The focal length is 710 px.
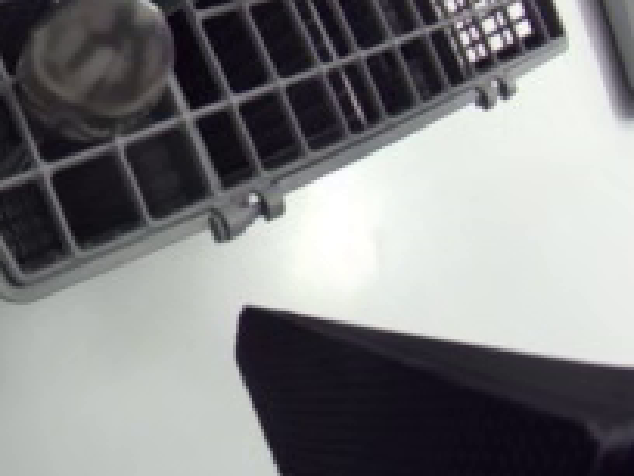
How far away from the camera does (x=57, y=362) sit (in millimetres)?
244

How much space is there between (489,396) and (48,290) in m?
0.097

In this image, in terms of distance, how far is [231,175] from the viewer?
0.161 m

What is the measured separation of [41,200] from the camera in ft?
0.436

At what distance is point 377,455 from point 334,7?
134mm

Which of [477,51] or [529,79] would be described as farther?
[529,79]

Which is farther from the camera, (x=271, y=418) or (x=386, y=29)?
(x=386, y=29)

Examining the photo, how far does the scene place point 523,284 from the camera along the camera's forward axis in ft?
1.295

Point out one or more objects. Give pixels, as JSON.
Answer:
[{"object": "basket", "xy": [175, 14]}]

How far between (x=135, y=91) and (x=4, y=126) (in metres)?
0.030

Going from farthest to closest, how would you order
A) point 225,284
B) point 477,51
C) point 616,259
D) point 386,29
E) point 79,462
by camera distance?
point 616,259
point 225,284
point 79,462
point 477,51
point 386,29

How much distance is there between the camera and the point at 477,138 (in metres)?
0.386

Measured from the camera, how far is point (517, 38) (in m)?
0.228

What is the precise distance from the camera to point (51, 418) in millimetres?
240

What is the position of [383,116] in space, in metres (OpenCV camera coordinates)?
(0.019, -0.031, 0.187)

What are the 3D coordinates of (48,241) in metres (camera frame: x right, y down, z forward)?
(-0.054, 0.001, 0.135)

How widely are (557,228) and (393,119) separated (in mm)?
269

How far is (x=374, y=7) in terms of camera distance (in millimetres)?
190
